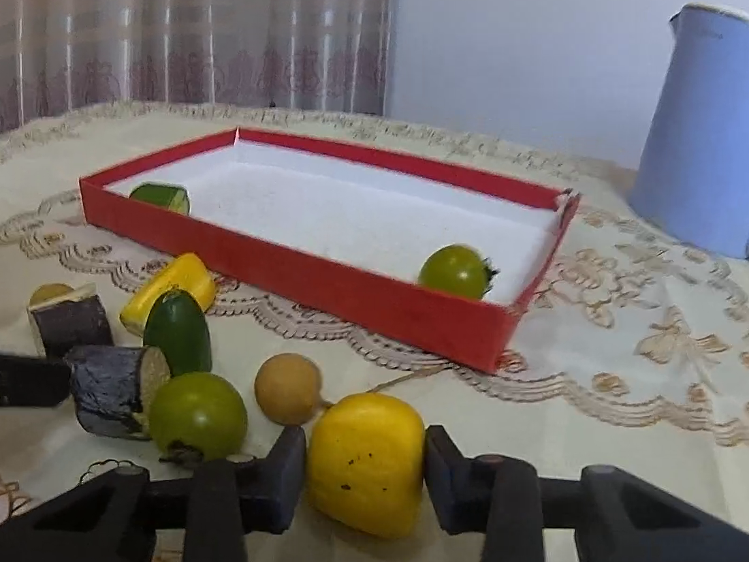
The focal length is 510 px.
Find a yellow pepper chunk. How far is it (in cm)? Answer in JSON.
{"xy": [187, 272], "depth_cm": 24.2}
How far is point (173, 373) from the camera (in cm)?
20.0
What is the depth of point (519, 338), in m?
0.256
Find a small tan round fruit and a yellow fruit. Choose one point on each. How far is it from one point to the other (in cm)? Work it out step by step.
Small tan round fruit: pixel (289, 380), depth ~ 18.8 cm
Yellow fruit: pixel (365, 454), depth ~ 13.0 cm
Difference in the image plane ~ 3.0 cm
Depth difference = 18.8 - 13.0 = 5.8 cm
Straight-line distance = sqrt(difference in the image plane**2 + depth difference**2) = sqrt(3.0**2 + 5.8**2) = 6.5 cm
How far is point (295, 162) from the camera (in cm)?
44.3
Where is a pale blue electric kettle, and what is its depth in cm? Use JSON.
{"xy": [709, 186], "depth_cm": 37.5}
